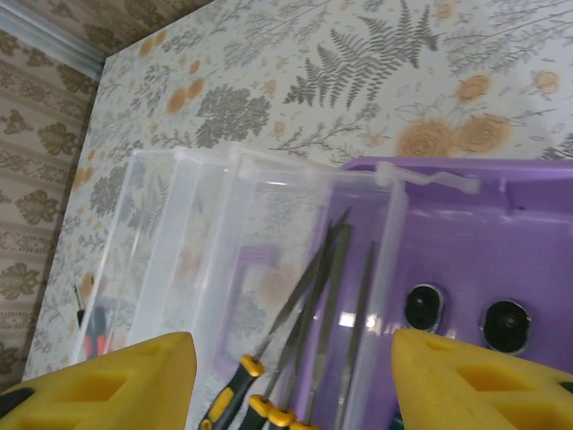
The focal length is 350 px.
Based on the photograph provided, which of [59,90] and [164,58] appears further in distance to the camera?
[59,90]

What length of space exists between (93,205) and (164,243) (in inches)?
16.30

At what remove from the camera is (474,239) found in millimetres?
235

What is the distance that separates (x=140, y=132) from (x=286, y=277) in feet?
1.210

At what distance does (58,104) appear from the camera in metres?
0.694

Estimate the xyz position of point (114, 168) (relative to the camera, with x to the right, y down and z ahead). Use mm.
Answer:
(-283, -74, 562)

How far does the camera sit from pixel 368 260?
19.9 cm

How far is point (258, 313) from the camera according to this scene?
32.7cm

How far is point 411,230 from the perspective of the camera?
0.857 feet

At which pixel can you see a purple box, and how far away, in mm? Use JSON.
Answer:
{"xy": [501, 233], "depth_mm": 227}

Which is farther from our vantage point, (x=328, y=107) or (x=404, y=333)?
(x=328, y=107)

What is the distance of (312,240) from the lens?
22.5 cm

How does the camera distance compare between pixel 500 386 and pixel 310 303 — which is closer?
pixel 500 386

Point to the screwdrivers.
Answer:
[81, 316]

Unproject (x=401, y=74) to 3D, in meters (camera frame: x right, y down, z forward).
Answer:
(0.097, -0.121, 0.301)

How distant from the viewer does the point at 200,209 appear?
24.7cm

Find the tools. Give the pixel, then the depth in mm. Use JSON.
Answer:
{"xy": [312, 296], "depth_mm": 210}

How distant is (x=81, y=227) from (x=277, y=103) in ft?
1.363

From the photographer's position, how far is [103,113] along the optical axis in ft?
2.090

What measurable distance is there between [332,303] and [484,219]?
122mm
